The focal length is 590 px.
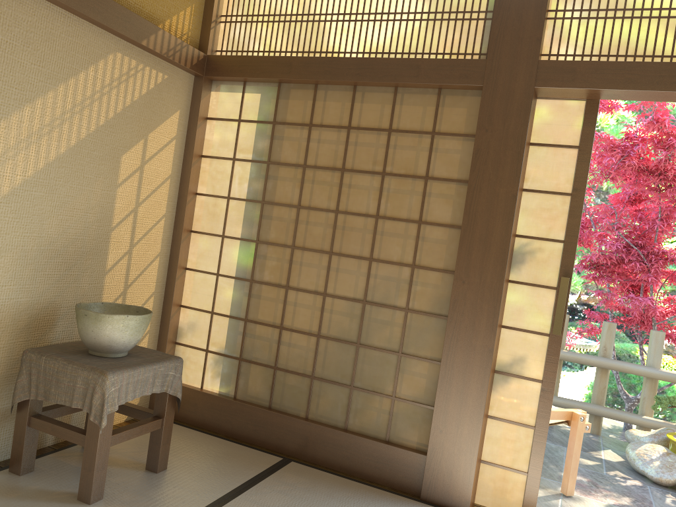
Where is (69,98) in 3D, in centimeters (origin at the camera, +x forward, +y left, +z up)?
(294, 135, 78)

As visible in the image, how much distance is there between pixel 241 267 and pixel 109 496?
1523 mm

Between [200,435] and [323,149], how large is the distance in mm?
1897

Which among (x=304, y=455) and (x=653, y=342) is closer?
(x=304, y=455)

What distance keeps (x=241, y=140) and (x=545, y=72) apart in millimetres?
1850

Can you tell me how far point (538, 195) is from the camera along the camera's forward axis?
3141mm

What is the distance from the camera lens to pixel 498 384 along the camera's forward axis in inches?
126

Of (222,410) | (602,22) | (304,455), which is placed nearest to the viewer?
(602,22)

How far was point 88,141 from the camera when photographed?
122 inches

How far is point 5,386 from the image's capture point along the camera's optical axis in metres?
2.84

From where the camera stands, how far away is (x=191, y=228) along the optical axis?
386 cm

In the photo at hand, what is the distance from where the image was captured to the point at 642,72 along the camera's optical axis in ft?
9.14

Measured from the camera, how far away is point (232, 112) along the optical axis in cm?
378

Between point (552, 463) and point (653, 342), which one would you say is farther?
point (653, 342)

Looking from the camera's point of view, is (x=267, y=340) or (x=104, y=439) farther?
(x=267, y=340)

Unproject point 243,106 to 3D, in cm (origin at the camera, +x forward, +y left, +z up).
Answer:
(375, 60, 94)

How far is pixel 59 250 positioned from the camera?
9.90 feet

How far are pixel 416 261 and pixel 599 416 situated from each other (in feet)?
10.4

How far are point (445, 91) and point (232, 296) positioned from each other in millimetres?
1798

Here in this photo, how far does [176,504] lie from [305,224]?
167 centimetres

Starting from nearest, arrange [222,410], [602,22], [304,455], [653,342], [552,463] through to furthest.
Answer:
[602,22] → [304,455] → [222,410] → [552,463] → [653,342]

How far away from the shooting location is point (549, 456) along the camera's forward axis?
450 cm

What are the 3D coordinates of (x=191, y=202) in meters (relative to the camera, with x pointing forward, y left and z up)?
(3.83, 0.96, 0.33)
